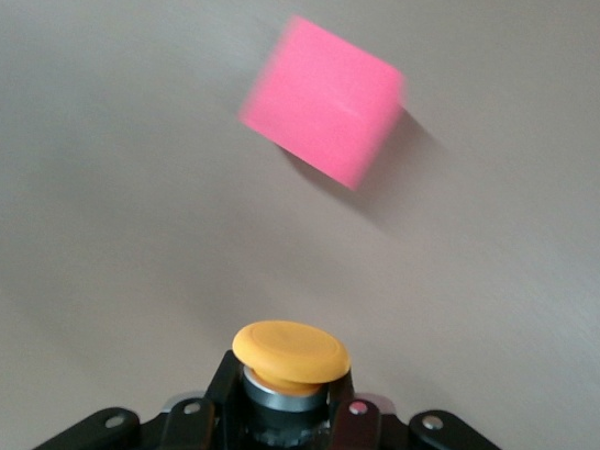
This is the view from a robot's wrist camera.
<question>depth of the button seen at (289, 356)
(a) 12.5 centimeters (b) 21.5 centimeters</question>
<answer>a</answer>
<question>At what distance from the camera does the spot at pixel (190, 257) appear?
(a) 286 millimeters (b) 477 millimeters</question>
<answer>a</answer>
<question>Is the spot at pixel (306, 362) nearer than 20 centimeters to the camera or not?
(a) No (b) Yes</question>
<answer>b</answer>
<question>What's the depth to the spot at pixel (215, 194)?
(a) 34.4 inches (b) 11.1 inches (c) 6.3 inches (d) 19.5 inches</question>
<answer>b</answer>
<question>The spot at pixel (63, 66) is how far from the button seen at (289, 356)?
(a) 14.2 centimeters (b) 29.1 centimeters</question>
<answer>b</answer>
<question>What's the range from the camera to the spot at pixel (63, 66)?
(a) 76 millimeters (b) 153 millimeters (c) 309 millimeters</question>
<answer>c</answer>
